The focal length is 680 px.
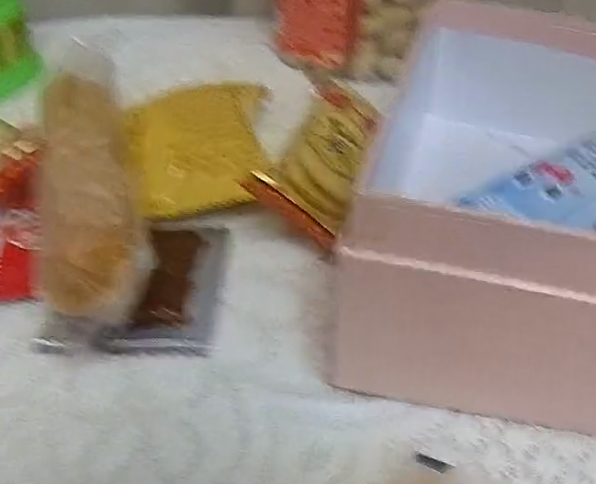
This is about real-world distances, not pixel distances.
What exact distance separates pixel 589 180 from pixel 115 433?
182 mm

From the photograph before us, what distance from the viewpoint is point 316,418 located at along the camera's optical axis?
0.19 metres

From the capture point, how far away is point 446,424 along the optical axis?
0.19m

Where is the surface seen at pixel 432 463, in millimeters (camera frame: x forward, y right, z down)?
(179, 37, 60)

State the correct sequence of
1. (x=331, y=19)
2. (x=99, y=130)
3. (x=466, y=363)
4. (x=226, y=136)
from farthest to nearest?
(x=331, y=19) > (x=226, y=136) > (x=99, y=130) > (x=466, y=363)

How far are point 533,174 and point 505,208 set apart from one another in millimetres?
20

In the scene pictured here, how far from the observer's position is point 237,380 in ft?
0.68

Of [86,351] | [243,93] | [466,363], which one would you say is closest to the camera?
[466,363]

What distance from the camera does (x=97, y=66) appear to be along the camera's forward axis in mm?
300

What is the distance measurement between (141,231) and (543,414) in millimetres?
134

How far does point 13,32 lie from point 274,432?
12.60 inches

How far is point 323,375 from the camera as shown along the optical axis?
0.21 m

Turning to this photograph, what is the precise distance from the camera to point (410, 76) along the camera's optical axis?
0.784 feet

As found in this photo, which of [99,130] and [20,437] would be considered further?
[99,130]

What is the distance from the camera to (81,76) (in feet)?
0.95

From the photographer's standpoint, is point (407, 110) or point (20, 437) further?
point (407, 110)

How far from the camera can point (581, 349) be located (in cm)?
16.8

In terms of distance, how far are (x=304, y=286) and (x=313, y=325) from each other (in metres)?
0.02

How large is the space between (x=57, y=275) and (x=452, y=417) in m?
0.13

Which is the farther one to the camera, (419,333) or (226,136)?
(226,136)

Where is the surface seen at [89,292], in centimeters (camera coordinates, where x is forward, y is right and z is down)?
(20.1, -6.3, 1.4)

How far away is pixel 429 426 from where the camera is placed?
19.0 cm

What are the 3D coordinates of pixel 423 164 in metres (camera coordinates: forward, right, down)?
(0.310, 0.057, -0.036)
